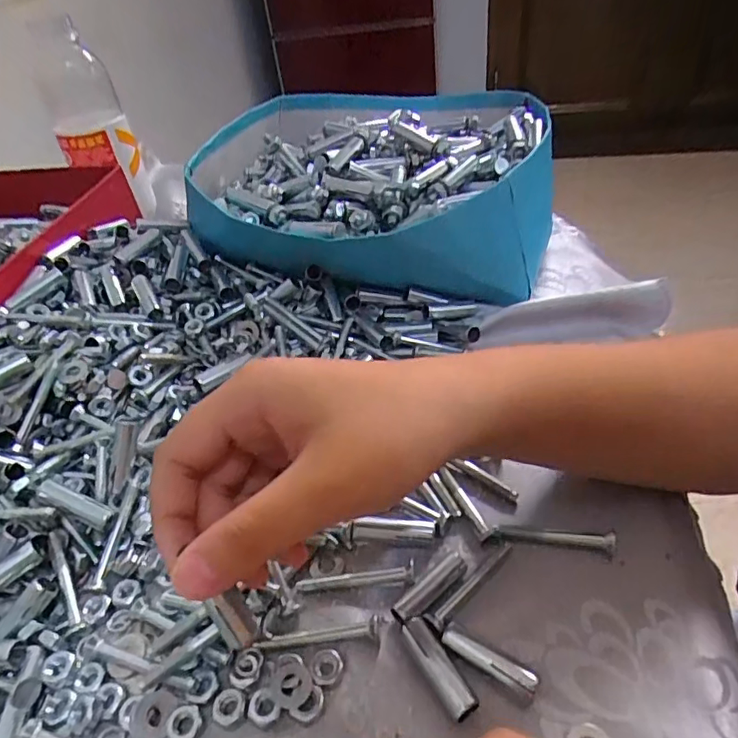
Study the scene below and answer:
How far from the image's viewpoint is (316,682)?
223 mm

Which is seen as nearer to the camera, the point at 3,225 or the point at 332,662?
the point at 332,662

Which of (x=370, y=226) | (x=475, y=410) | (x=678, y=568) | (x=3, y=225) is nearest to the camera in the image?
(x=475, y=410)

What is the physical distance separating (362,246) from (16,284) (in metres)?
0.233

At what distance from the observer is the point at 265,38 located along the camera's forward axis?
67.43 inches

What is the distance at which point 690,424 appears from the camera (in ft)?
0.806

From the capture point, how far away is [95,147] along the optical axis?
1.658ft

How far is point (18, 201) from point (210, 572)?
0.511m

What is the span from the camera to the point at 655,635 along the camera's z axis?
0.229 m

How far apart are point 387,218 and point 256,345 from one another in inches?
4.83

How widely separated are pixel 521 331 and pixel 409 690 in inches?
9.24

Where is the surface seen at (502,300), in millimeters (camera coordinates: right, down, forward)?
(96, -49, 396)

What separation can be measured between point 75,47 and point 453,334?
41.6 cm

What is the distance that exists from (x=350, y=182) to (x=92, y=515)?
0.259m

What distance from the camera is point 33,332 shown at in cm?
33.9

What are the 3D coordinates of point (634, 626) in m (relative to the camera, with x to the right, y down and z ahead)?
(0.112, 0.108, 0.232)

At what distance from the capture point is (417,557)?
0.265 metres

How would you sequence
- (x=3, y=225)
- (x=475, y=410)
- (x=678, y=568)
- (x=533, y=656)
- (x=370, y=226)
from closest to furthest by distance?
(x=475, y=410)
(x=533, y=656)
(x=678, y=568)
(x=370, y=226)
(x=3, y=225)

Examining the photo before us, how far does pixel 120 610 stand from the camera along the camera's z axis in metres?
0.256

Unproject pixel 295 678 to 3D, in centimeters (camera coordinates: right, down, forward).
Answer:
(-3.0, 12.6, 22.4)

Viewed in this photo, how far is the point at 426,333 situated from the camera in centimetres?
37.7

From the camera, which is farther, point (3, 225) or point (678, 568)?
point (3, 225)

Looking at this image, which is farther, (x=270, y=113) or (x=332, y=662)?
(x=270, y=113)
